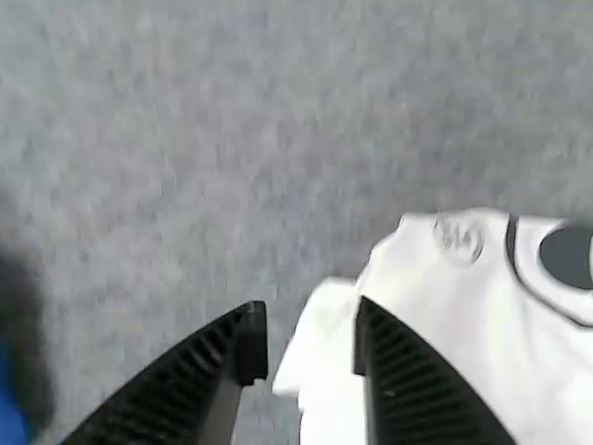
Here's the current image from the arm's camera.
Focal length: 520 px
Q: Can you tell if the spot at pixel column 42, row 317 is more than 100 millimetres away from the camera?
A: Yep
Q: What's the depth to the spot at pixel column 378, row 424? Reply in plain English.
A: That's 89 millimetres.
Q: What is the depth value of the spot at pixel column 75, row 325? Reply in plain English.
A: Close to 247 millimetres.
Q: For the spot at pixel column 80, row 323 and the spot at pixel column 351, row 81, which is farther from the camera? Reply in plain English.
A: My answer is the spot at pixel column 351, row 81.
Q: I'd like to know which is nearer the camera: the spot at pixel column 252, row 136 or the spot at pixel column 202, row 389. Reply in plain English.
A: The spot at pixel column 202, row 389 is closest.
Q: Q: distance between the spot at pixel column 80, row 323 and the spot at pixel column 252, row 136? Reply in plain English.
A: It's about 127 millimetres.
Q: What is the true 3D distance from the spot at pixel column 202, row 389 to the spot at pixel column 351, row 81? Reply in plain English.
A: 229 millimetres
